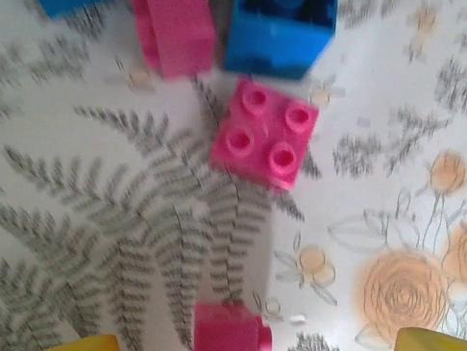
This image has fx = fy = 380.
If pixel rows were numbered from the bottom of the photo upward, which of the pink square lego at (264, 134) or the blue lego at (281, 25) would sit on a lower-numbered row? the pink square lego
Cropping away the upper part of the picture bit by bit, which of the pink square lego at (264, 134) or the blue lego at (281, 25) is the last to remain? the pink square lego
